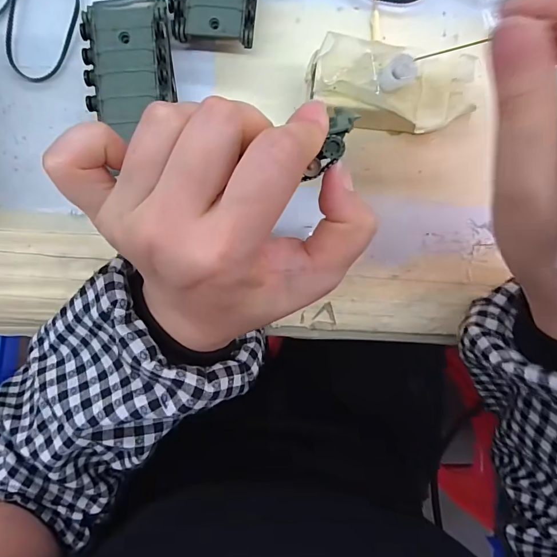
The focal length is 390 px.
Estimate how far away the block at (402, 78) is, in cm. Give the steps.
Endpoints: (308, 75), (476, 97)
Physical size: about 8.6 cm
Apparent size = sqrt((476 - 308)^2 + (97 - 75)^2) = 169 px
Distance = focal length * physical size / apparent size = 390 * 8.6 / 169 = 19.8 cm
